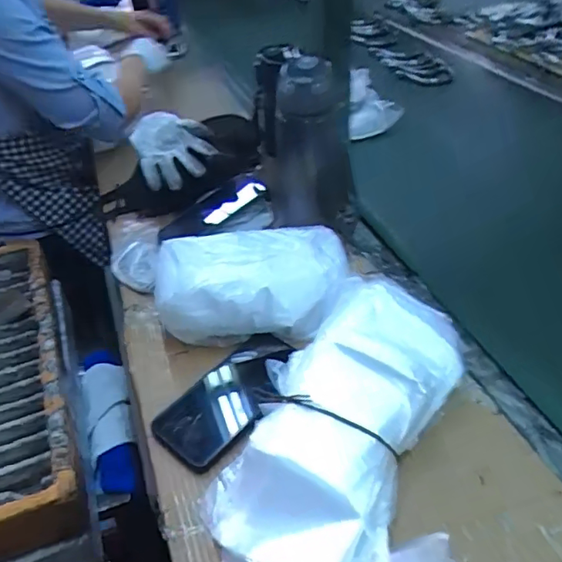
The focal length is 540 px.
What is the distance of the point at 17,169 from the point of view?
979 mm

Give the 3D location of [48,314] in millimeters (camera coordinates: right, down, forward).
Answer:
(-355, 51, 802)

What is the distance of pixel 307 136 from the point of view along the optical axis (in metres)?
0.610

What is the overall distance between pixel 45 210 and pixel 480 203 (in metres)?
0.996

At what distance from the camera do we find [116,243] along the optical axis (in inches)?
29.39

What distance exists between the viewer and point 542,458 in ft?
1.576

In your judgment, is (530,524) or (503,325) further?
(503,325)

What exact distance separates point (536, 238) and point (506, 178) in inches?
9.00

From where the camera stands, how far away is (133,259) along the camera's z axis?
2.327ft

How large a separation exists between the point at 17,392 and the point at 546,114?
1.131 m

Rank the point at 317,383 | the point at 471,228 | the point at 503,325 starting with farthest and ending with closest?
1. the point at 503,325
2. the point at 471,228
3. the point at 317,383

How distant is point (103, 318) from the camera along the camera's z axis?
1.269 meters

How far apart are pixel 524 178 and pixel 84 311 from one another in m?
1.088

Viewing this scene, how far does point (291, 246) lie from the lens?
62.2 cm

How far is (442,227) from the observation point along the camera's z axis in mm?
1392

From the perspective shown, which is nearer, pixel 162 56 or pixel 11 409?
pixel 11 409

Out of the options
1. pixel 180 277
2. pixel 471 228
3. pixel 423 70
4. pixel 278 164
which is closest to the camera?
pixel 180 277

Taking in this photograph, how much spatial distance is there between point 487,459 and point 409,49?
1063mm

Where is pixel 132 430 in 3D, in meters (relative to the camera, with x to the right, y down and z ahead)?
(-0.236, 0.239, 0.845)

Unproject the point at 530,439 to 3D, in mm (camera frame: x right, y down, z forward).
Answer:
(224, 142, 496)

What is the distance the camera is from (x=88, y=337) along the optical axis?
128.7 cm

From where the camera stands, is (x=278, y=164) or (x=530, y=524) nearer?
(x=530, y=524)

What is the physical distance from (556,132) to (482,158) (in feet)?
0.502
